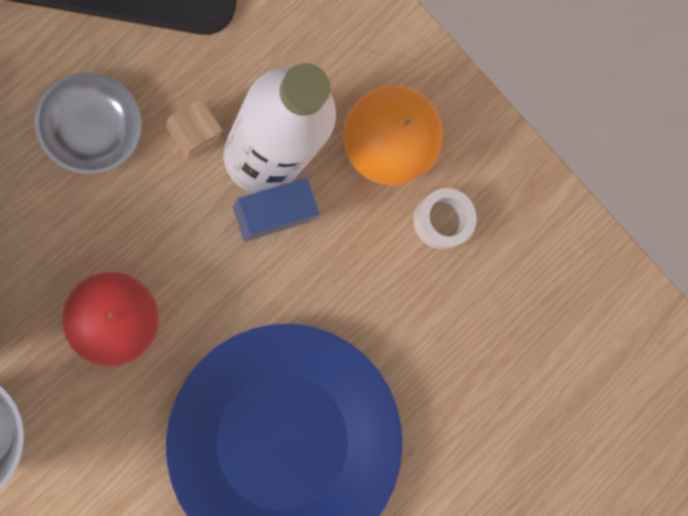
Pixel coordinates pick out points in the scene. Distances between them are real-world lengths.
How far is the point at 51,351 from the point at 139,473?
4.47 inches

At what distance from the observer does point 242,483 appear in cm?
75.6

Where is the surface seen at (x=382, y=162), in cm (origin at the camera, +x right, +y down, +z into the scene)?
(2.9, -7.3, 75.4)

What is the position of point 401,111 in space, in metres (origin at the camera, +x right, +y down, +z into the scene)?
(0.044, -0.111, 0.751)

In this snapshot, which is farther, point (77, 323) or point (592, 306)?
point (592, 306)

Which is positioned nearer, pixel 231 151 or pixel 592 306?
pixel 231 151

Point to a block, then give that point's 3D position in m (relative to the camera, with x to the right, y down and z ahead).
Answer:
[275, 209], at (-0.052, -0.037, 0.752)

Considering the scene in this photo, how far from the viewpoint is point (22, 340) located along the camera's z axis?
73.6cm

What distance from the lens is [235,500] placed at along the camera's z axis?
29.57 inches

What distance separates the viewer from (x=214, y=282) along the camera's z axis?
77.4cm

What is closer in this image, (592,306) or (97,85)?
(97,85)

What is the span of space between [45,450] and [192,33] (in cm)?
34.5

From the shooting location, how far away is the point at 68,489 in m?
0.73

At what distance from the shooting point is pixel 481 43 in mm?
1572

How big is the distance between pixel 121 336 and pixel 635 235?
1.09 metres

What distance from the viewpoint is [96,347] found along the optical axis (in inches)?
27.26

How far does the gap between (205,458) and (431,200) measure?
0.27 metres

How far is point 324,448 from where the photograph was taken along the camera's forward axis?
773 millimetres

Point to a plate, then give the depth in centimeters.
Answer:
(284, 428), 76.8 centimeters
